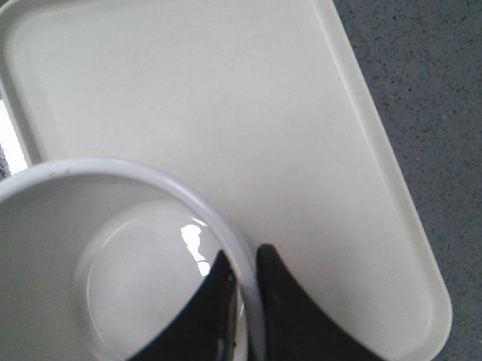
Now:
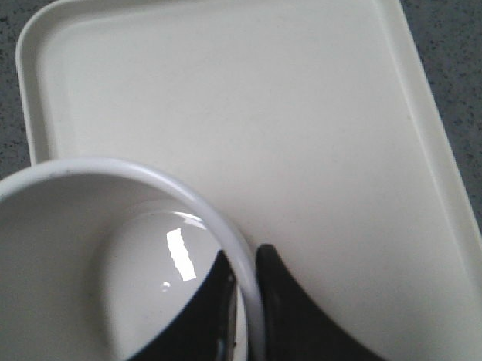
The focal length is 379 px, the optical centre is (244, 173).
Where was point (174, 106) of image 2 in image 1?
[143, 85]
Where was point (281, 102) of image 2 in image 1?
[235, 73]
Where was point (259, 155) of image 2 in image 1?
[223, 121]
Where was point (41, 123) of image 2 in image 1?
[21, 112]
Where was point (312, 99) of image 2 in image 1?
[260, 68]
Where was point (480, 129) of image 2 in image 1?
[392, 82]
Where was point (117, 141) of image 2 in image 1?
[96, 121]
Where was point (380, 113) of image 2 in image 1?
[316, 76]
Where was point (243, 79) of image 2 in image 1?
[200, 55]
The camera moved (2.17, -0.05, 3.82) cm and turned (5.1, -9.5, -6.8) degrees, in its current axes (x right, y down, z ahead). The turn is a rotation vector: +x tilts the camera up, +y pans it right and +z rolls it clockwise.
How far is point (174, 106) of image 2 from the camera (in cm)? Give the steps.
Same point in image 1: (143, 85)
Lens distortion: small
Corrected for the turn = (143, 85) rotated by (-5.1, 9.5, 6.8) degrees = (218, 115)
Shift in x = 218 - 174 = 44 px
Pixels from centre = 218 - 244 = -26 px
Depth = (focal length × move right - pixels from centre × move ahead) / shift = (379 × 2.17 - (-26) × 3.82) / 44 = (822.43 - (-99.32)) / 44 = 921.75 / 44 = 20.9 cm
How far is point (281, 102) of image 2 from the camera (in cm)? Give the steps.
Same point in image 1: (235, 73)
Lens distortion: small
Corrected for the turn = (235, 73) rotated by (-5.1, 9.5, 6.8) degrees = (308, 111)
Shift in x = 308 - 281 = 27 px
Pixels from centre = 308 - 244 = 64 px
Depth = (focal length × move right - pixels from centre × move ahead) / shift = (379 × 2.17 - 64 × 3.82) / 27 = (822.43 - 244.48) / 27 = 577.95 / 27 = 21.4 cm
